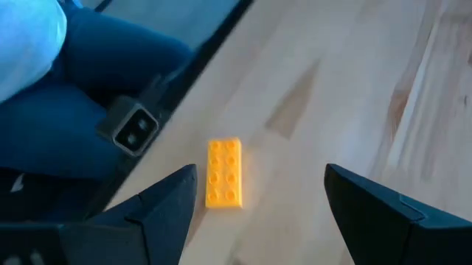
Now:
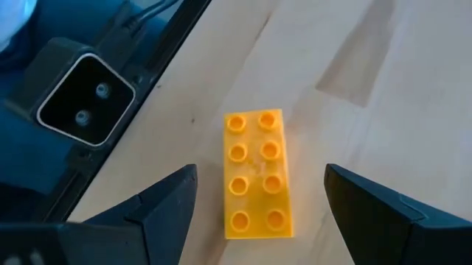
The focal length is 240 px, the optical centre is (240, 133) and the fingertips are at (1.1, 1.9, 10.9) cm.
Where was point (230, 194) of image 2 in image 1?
[209, 183]
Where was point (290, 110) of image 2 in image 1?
[247, 139]
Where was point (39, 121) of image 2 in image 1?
[113, 141]
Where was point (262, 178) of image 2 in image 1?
[225, 175]
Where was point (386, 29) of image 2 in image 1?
[306, 93]
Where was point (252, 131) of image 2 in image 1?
[223, 151]
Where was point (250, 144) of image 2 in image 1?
[221, 157]
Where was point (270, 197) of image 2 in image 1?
[229, 184]
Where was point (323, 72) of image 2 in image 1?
[268, 117]
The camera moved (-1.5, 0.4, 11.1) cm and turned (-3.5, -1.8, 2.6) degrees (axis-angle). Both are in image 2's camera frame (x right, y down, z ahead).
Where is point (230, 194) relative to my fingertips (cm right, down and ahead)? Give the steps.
Same point in image 1: (209, 183)
Lens distortion: small
Corrected for the turn = (209, 183) rotated by (3.5, 1.8, -2.6) degrees = (219, 169)
Parallax in y = 169 − 194 = -25 px
Pixels from centre = 169 − 133 = 36 px
Depth = (focal length × move down − pixels from centre × move ahead) ÷ parallax = (240 × 0.4 − 36 × 11.1) ÷ (-25) = (96 − 399.6) ÷ (-25) = -303.6 ÷ (-25) = 12.1 cm
Right of the camera = (x − centre x) × depth ÷ focal length = (230 − 240) × 12.1 ÷ 240 = -0.5 cm
Down from the camera = (y − centre y) × depth ÷ focal length = (194 − 133) × 12.1 ÷ 240 = 3.1 cm
Offset = (right, down, depth) − fingertips = (-0.5, 3.1, 12.1) − (1.1, 1.9, 10.9) = (-1.6, 1.2, 1.2) cm
Between the fingers? maybe
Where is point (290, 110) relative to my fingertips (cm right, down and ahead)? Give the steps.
Same point in image 1: (247, 139)
Lens distortion: small
Corrected for the turn = (247, 139) rotated by (3.5, 1.8, -2.6) degrees = (254, 124)
Parallax in x = 254 − 290 = -36 px
Pixels from centre = 254 − 240 = 14 px
Depth = (focal length × move right − pixels from centre × move ahead) ÷ parallax = (240 × (-1.5) − 14 × 11.1) ÷ (-36) = (-360 − 155.4) ÷ (-36) = -515.4 ÷ (-36) = 14.3 cm
Right of the camera = (x − centre x) × depth ÷ focal length = (290 − 240) × 14.3 ÷ 240 = 3.0 cm
Down from the camera = (y − centre y) × depth ÷ focal length = (110 − 133) × 14.3 ÷ 240 = -1.4 cm
Offset = (right, down, depth) − fingertips = (3.0, -1.4, 14.3) − (1.1, 1.9, 10.9) = (1.9, -3.3, 3.4) cm
Between the fingers? no
